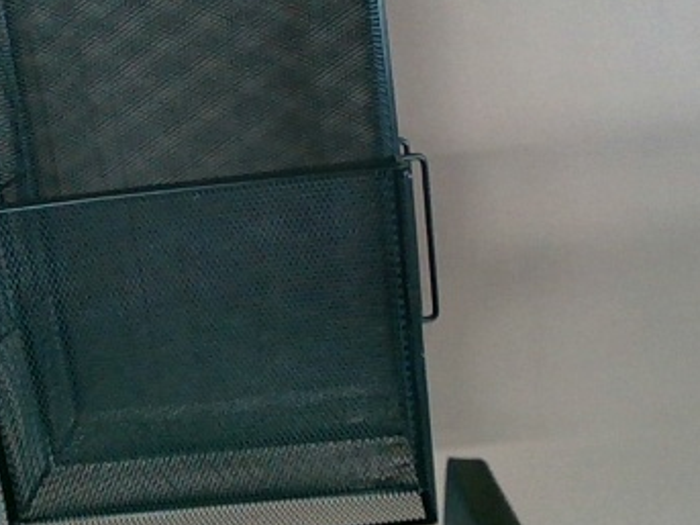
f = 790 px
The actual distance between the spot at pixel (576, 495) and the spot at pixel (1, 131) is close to 0.485 metres.
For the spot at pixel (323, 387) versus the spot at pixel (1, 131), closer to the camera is the spot at pixel (1, 131).
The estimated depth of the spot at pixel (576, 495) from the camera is 0.621 metres.
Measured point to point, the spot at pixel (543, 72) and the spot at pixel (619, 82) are 0.051 metres apart.
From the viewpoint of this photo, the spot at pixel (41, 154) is 0.520 metres away.
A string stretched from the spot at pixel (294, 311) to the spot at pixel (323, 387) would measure 0.060 metres.
